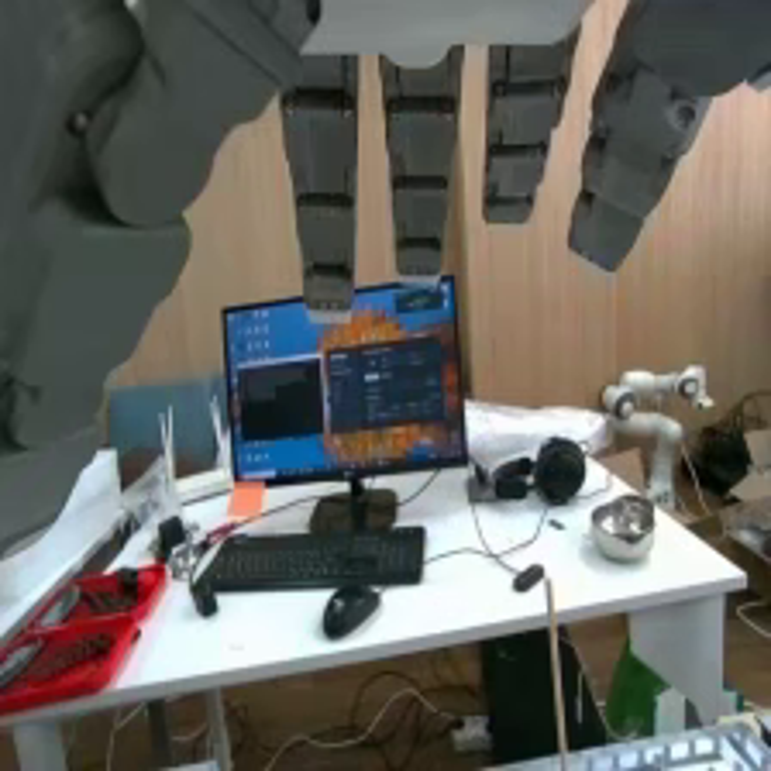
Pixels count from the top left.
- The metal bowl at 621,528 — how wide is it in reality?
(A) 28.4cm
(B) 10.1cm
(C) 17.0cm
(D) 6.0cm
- B
